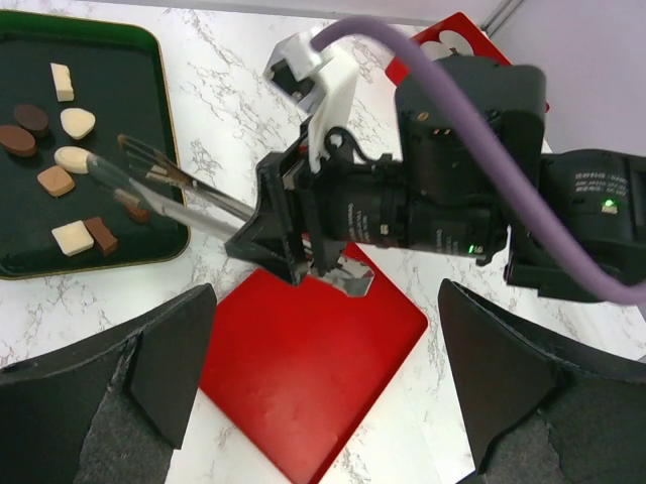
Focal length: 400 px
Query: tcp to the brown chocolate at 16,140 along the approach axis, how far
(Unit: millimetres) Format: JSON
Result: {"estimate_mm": 246}
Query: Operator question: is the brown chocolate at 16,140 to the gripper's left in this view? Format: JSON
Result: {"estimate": true}
